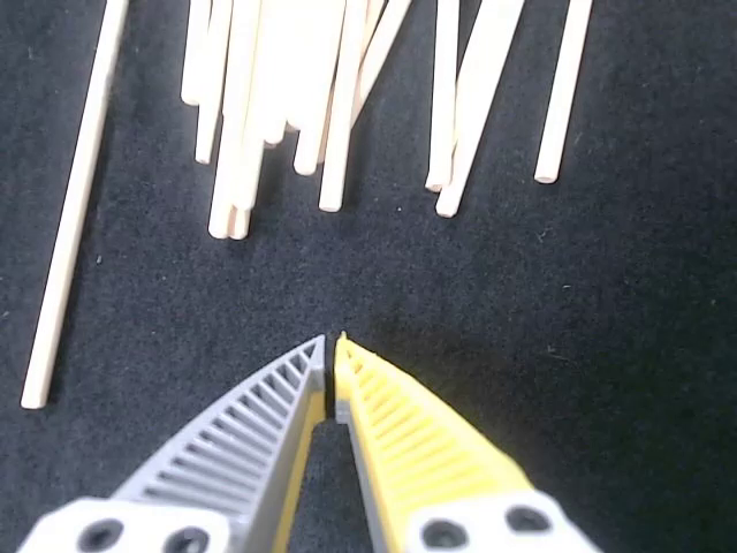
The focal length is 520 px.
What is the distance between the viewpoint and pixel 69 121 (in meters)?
0.16

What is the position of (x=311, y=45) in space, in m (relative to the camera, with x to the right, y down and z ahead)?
(-0.013, -0.064, 0.151)

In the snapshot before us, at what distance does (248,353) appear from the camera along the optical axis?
147 mm

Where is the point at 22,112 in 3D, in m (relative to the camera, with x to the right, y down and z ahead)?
(-0.103, -0.049, 0.162)

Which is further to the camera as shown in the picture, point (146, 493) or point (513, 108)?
point (513, 108)

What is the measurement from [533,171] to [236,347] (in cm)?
9.7

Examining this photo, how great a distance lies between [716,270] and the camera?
14.0 cm

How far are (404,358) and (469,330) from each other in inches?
0.76

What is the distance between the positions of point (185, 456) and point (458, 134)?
0.11 m

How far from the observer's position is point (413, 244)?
14.8 cm

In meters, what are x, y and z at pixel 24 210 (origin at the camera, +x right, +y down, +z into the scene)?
(-0.099, -0.018, 0.158)

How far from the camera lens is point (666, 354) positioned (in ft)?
0.45

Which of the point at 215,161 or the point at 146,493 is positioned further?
the point at 215,161

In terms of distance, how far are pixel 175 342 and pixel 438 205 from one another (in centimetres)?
8.4

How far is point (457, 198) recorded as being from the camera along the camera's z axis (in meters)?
0.15

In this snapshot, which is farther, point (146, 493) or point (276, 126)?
point (276, 126)

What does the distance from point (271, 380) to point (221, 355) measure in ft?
0.13

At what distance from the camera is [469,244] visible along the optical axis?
14.6 cm

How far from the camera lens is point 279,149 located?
15.5 cm

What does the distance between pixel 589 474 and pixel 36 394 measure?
0.496ft

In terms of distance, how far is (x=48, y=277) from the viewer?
0.504 feet
